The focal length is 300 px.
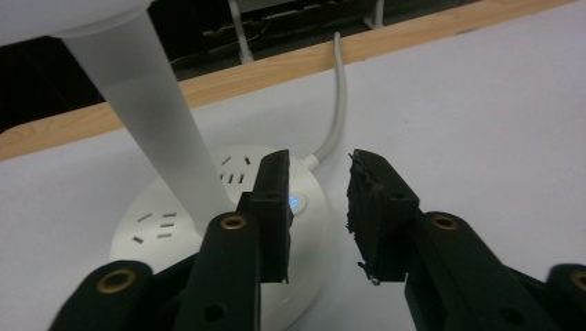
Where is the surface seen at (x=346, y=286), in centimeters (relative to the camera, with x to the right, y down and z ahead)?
(2.7, 6.3, 15.5)

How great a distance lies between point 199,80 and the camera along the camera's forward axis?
357 mm

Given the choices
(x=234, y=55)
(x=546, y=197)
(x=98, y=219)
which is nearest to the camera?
(x=546, y=197)

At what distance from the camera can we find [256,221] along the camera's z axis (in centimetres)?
7.5

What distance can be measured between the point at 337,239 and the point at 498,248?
0.278 feet

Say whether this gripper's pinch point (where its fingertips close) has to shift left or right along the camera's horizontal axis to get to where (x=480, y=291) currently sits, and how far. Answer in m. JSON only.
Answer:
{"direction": "right", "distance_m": 0.023}

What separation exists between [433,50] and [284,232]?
29.5 cm

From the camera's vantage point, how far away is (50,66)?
105.1cm

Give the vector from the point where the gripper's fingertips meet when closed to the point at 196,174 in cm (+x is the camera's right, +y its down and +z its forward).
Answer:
(-4.9, -0.4, 1.1)

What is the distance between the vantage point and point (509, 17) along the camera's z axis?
351 mm

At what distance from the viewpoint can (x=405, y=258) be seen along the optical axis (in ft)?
0.257

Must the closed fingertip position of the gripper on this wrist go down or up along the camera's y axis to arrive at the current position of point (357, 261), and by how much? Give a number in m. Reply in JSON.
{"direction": "down", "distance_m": 0.045}

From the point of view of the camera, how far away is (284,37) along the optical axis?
6.073ft

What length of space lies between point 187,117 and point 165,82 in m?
0.017

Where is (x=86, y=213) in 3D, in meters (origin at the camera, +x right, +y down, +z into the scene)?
(-0.150, 0.034, 0.215)

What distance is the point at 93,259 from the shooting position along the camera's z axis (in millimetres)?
188

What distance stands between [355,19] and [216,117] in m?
1.906

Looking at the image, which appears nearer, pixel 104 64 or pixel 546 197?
pixel 104 64

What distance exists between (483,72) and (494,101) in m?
0.043

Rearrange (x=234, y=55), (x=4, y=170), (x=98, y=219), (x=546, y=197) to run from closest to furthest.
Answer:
(x=546, y=197) → (x=98, y=219) → (x=4, y=170) → (x=234, y=55)

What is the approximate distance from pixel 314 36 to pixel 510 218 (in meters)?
1.834

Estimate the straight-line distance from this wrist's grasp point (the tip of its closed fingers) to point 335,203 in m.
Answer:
0.081

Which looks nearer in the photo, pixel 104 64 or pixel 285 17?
pixel 104 64

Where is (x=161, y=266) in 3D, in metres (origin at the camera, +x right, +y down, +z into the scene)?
(-0.063, 0.048, 0.142)

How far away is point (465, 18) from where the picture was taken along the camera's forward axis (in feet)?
1.206

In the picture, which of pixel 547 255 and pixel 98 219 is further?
pixel 98 219

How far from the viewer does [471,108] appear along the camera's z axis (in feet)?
0.772
